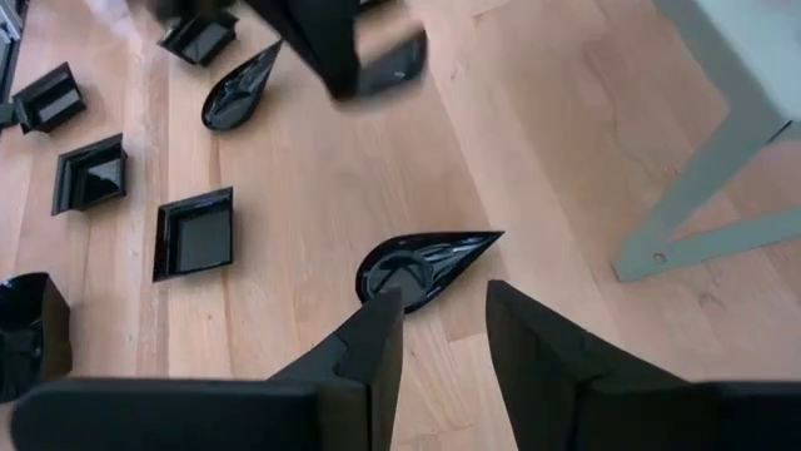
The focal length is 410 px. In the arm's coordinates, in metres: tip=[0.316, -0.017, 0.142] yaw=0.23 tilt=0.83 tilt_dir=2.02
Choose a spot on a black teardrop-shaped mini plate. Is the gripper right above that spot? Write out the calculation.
Black teardrop-shaped mini plate: pixel (234, 95)
Where the gripper would land: (475, 361)
Offset right in the picture ≈ -0.182 m
Offset up in the picture ≈ 0.213 m
Picture right, in the arm's axes = (cos(yaw), sin(yaw)) = (cos(0.23), sin(0.23)) = (0.974, 0.228)
Picture up, in the arm's axes = (-sin(yaw), cos(yaw)) = (-0.228, 0.974)
Move = offset right × picture right + offset up × picture up = -0.182 × (0.974, 0.228) + 0.213 × (-0.228, 0.974) = (-0.226, 0.166) m
Goal = tip + move = (0.316, -0.017) + (-0.226, 0.166) = (0.090, 0.149) m
Distance to move = √((-0.226)² + 0.166²) = 0.280 m
Lined up (within 0.02 m)? 0.280 ≥ 0.02, so no
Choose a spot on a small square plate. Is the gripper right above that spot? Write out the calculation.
Small square plate: pixel (195, 219)
Where the gripper would land: (475, 361)
Offset right in the picture ≈ -0.201 m
Offset up in the picture ≈ 0.106 m
Picture right, in the arm's axes = (cos(yaw), sin(yaw)) = (cos(0.23), sin(0.23)) = (0.974, 0.228)
Picture up, in the arm's axes = (-sin(yaw), cos(yaw)) = (-0.228, 0.974)
Move = offset right × picture right + offset up × picture up = -0.201 × (0.974, 0.228) + 0.106 × (-0.228, 0.974) = (-0.220, 0.057) m
Goal = tip + move = (0.316, -0.017) + (-0.220, 0.057) = (0.096, 0.040) m
Distance to move = √((-0.220)² + 0.057²) = 0.227 m
Lined up (within 0.02 m)? 0.227 ≥ 0.02, so no
